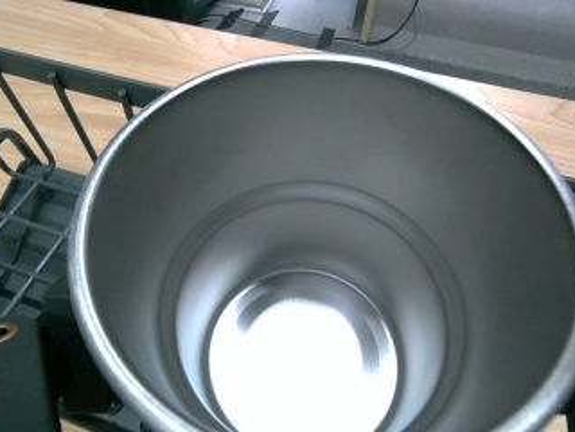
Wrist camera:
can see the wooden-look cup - No
